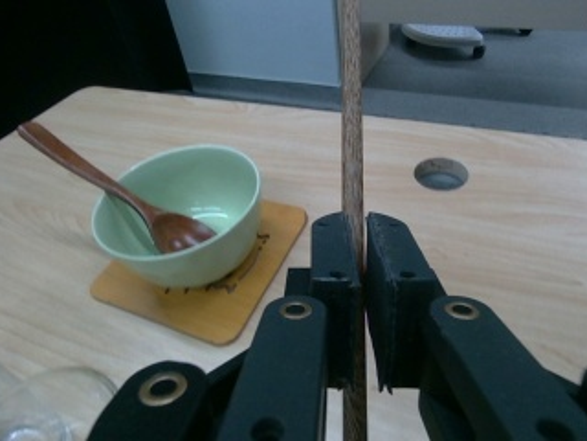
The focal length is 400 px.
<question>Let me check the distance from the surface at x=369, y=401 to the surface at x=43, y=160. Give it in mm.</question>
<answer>It comes to 464 millimetres.</answer>
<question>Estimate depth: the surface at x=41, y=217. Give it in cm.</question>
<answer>The camera is 41.3 centimetres from the surface at x=41, y=217.</answer>
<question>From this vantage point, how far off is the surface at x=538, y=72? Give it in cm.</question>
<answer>I'd estimate 158.6 centimetres.</answer>
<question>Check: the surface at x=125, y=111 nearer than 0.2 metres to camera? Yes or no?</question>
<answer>no</answer>
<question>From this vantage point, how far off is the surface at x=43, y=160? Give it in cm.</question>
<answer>Roughly 49.1 centimetres.</answer>
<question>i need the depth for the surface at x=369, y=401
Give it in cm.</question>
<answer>I'd say 23.4 centimetres.</answer>
